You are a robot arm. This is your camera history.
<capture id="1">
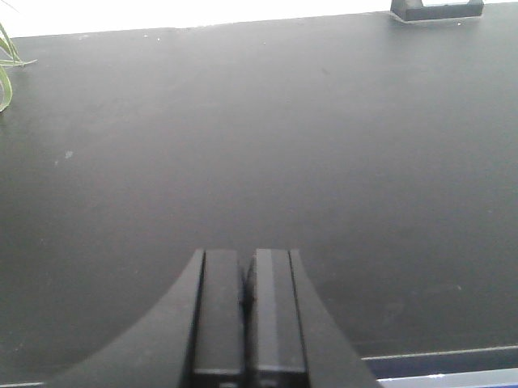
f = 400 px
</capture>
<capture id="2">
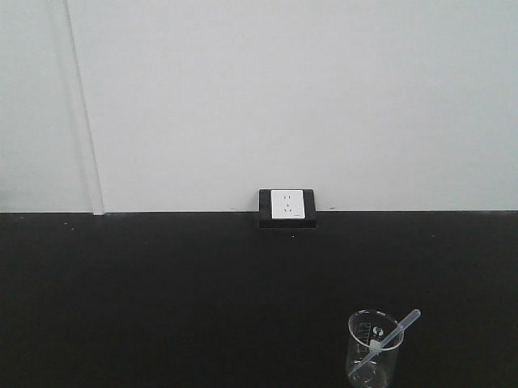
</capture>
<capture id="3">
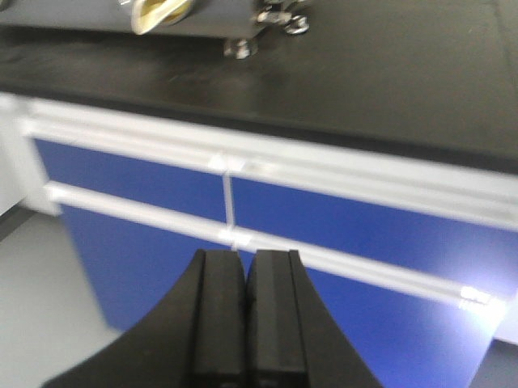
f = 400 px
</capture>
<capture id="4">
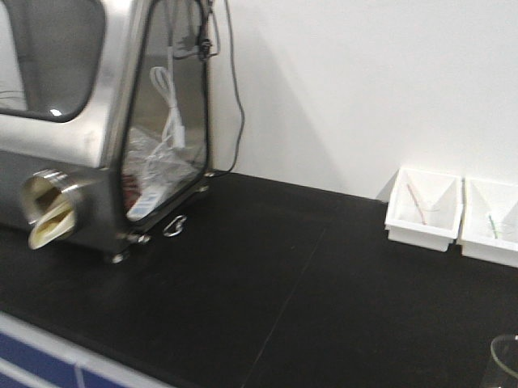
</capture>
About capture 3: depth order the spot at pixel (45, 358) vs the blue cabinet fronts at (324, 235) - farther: The spot at pixel (45, 358)
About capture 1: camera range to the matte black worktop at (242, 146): 0.439 metres
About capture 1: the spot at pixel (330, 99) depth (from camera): 0.515 metres
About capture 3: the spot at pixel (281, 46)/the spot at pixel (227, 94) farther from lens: The spot at pixel (281, 46)
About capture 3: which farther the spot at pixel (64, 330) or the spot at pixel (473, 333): The spot at pixel (64, 330)
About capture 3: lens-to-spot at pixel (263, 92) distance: 0.527 metres
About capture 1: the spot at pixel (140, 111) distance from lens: 0.521 metres
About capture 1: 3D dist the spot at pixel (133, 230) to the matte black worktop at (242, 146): 0.158 metres
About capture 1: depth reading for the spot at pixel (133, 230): 0.335 metres
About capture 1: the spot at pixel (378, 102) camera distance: 0.493 metres
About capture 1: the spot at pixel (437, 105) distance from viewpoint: 0.481 metres
